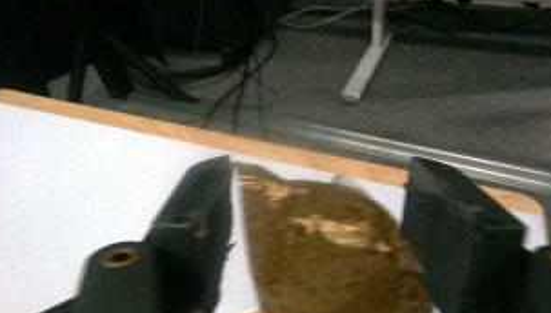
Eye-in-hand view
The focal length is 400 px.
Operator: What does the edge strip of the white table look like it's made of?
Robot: It looks like wood.
Operator: For this image, determine the depth of the spot at (x=68, y=97). [feet] Round it.
Robot: about 5 ft
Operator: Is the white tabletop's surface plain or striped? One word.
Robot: Plain
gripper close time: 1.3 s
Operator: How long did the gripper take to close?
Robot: The gripper took 1.3 s to close.
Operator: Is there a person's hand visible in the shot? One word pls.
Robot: No
